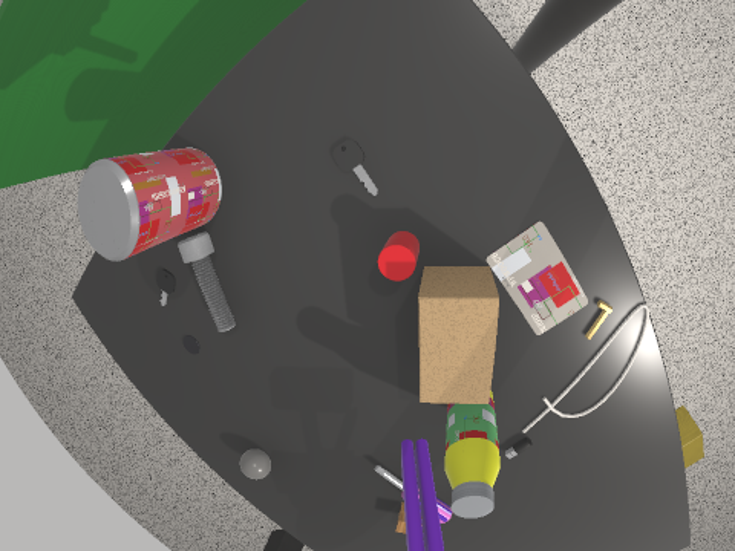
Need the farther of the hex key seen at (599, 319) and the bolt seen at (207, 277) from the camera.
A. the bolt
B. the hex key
A.

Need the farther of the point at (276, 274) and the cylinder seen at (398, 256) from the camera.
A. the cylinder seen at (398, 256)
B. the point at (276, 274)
B.

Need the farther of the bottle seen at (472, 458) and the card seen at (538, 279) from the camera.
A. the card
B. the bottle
A.

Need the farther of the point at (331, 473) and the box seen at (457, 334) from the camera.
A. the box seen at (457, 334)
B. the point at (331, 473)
B.

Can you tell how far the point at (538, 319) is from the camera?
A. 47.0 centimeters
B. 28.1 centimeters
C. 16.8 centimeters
B.

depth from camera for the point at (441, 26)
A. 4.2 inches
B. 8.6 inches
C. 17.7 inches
B.

